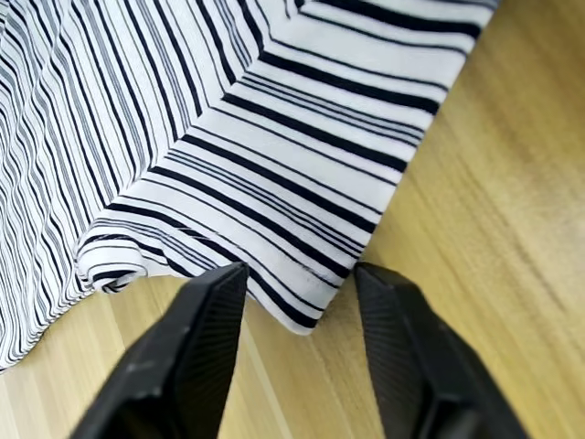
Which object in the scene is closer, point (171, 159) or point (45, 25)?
point (171, 159)

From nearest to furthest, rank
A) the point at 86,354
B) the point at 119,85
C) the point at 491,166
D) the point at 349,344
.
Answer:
the point at 491,166
the point at 349,344
the point at 119,85
the point at 86,354

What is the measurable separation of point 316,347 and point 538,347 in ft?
0.24

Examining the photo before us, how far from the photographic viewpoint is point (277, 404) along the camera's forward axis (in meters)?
0.13

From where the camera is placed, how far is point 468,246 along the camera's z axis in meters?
0.09

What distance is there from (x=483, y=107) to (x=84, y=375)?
0.28 m

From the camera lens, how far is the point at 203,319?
0.211ft

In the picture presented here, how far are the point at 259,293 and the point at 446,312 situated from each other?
7.1 cm

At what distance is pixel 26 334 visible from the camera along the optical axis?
0.737 feet

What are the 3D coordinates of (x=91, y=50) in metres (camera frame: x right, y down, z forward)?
(-0.119, -0.109, 0.158)

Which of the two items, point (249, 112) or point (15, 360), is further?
point (15, 360)

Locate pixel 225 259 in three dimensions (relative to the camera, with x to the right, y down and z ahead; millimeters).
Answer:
(-32, 9, 120)

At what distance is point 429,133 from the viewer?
0.09 m

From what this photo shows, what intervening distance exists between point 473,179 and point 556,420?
0.256 feet

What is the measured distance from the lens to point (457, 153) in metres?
0.09

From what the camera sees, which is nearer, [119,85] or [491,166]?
[491,166]

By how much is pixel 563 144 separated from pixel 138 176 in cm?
17.2

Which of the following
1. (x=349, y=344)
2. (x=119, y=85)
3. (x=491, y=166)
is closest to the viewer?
(x=491, y=166)

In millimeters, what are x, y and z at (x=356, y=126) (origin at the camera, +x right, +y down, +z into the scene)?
(20, -38, 94)

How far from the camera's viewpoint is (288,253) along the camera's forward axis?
108 millimetres

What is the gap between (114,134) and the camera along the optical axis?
0.15 meters

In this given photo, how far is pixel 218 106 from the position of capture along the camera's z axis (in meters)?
0.12

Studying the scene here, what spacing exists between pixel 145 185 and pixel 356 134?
10.8 cm
